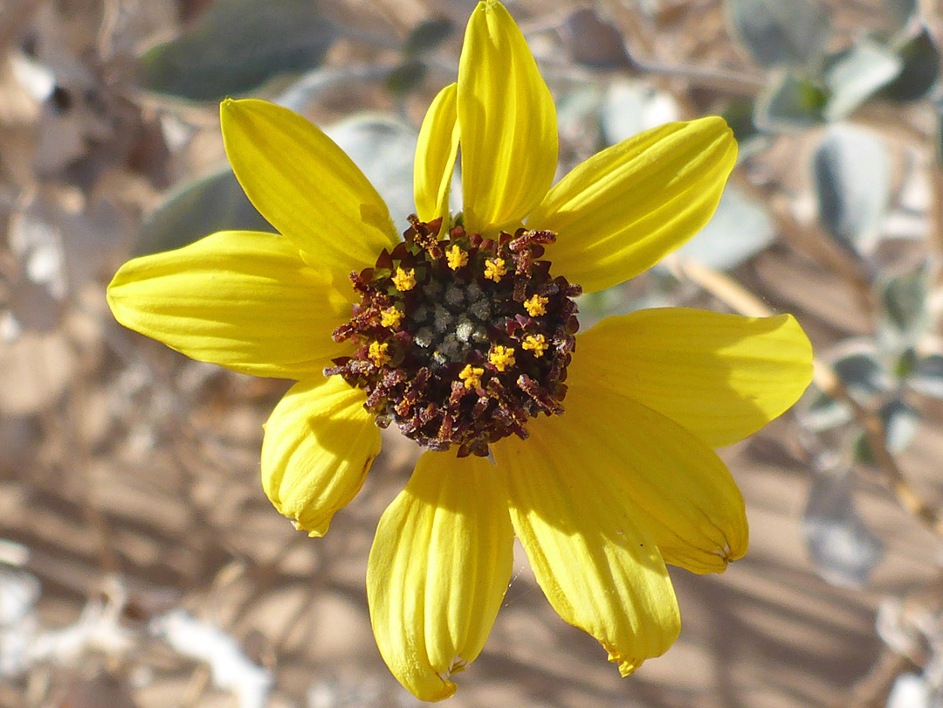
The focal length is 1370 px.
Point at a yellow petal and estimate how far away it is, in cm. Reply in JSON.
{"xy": [438, 571], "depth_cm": 8.3}
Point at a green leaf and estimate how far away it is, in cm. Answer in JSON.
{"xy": [199, 213], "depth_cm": 10.4}
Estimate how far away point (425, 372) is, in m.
0.09
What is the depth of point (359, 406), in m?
0.09
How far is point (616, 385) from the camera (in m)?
0.09
